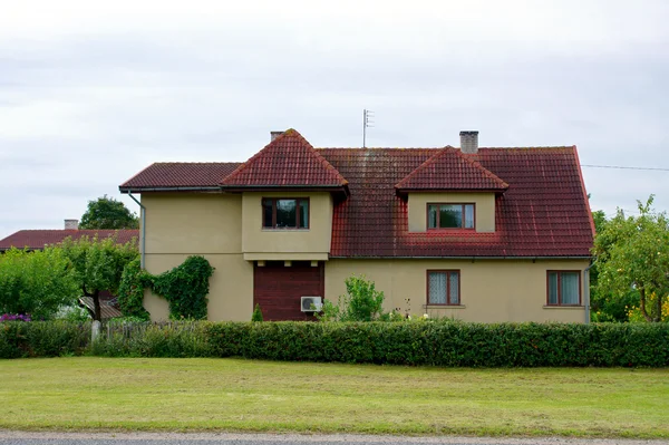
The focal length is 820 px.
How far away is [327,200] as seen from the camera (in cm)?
2828

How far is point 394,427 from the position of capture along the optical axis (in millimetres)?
12555

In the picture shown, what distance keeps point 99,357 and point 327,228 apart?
872cm

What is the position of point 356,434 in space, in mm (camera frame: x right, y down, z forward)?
(326, 3173, 12305)

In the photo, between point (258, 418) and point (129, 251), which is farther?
point (129, 251)

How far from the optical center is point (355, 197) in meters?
30.3

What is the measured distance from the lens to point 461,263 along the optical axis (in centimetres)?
2853

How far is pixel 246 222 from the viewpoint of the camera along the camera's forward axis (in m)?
28.4

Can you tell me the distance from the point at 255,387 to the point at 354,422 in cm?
515

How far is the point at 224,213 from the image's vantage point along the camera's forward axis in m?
29.5

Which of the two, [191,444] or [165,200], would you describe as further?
[165,200]

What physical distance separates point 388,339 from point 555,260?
8.87 metres

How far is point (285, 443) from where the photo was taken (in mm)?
11703

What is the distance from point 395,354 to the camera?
2211cm

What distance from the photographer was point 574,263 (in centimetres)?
2833

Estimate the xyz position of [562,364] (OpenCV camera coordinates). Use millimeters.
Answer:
(6076, 3773, 21891)

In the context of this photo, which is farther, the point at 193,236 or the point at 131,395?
the point at 193,236

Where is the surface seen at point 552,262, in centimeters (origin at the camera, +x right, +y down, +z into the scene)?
(752, 139, 2836)

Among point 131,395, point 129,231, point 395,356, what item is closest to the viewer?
point 131,395

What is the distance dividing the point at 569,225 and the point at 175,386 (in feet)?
53.9

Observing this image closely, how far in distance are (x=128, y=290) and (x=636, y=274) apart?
665 inches

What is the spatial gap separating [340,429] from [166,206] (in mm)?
18653

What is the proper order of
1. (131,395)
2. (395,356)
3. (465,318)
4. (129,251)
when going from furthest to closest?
(129,251)
(465,318)
(395,356)
(131,395)
